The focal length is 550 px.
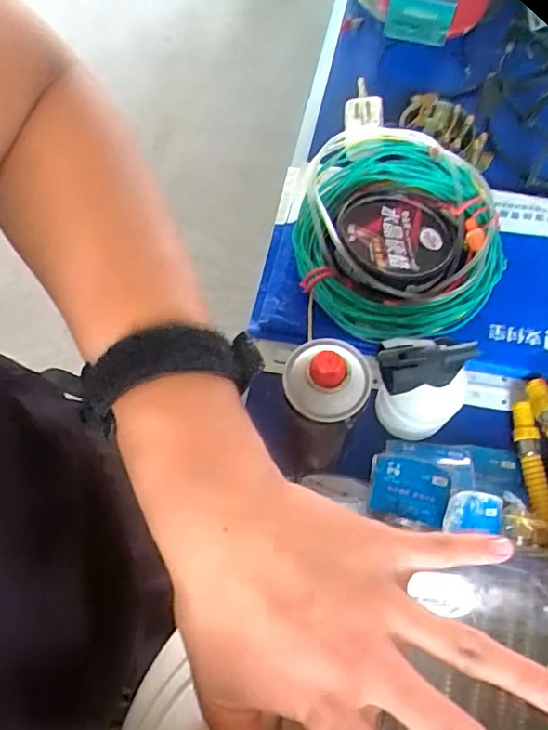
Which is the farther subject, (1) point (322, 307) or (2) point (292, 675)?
(1) point (322, 307)

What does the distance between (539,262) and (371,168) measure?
0.202 metres

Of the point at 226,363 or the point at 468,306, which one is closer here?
the point at 226,363

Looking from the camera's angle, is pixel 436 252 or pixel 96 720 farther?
pixel 436 252

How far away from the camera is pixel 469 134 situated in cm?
65.7

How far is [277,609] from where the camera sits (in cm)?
21.6

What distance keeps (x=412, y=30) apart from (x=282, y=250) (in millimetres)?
356

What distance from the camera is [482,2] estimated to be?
0.704 metres

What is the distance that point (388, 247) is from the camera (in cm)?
55.0

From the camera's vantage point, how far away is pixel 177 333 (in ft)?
0.755

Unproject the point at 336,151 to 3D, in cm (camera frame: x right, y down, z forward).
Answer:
(7.0, -23.8, 60.9)

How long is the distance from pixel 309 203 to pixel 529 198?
0.257 meters

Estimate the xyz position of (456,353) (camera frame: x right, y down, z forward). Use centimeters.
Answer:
(13.6, -0.9, 40.6)

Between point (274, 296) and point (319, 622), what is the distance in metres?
0.401

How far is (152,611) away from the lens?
314mm

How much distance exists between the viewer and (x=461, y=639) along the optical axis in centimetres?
22.8

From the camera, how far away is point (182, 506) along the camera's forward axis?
8.52 inches

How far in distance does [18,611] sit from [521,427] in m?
0.456

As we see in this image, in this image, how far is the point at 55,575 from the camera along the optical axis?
211mm

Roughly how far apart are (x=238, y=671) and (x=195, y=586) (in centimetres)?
3.7

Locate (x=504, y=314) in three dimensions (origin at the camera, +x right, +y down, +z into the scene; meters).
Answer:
(0.232, -0.051, 0.549)
